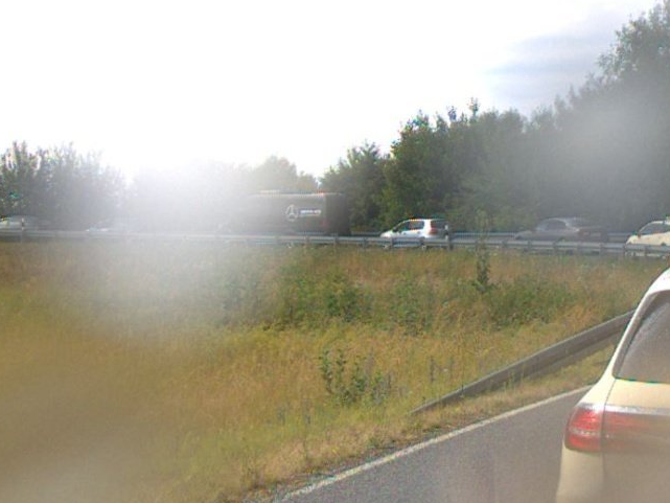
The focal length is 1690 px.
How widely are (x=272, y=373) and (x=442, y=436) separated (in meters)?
8.96

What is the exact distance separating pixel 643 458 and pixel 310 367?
15.5m

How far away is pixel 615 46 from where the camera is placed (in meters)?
77.8

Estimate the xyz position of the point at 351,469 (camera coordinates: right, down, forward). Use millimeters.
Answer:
(114, 1410, 11539)

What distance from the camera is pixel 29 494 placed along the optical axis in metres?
11.3

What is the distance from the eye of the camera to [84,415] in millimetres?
16225

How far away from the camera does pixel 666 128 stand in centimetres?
7535

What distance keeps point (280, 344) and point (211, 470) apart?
11.9m

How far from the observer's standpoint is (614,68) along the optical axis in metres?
76.5

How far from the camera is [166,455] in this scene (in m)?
13.5

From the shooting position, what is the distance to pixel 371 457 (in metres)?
12.2

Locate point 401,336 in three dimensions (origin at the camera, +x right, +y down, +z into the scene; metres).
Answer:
(1.04, 1.25, 26.09)

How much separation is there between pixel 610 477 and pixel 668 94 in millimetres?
70923

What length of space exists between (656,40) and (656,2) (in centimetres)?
329

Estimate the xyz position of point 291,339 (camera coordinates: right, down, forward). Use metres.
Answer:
(-0.62, 1.23, 24.88)

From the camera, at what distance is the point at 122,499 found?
10.8 meters

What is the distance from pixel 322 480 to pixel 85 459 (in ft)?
9.25

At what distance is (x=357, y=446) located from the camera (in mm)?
12490
